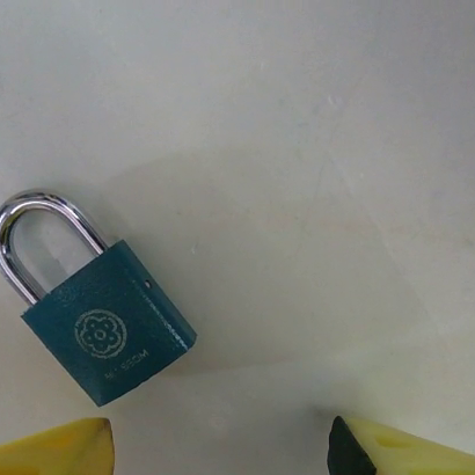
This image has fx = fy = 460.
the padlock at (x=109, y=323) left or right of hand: left
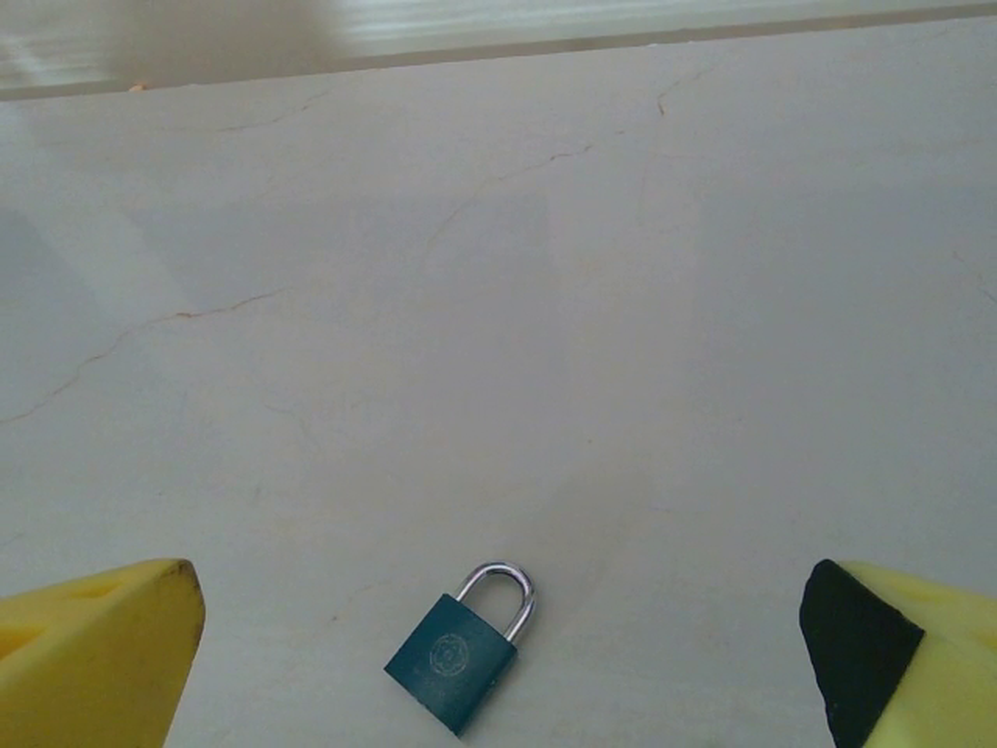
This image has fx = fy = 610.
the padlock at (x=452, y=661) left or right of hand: left
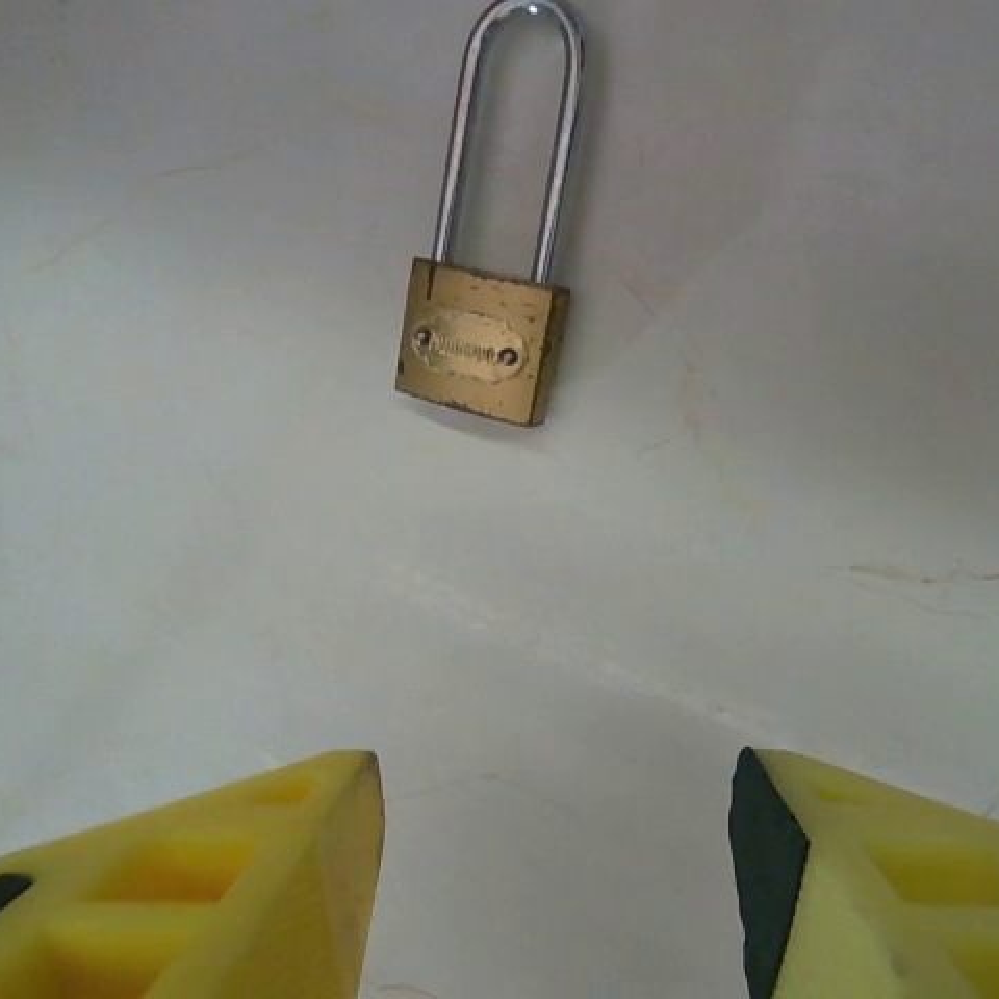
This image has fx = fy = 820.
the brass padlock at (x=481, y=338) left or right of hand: left
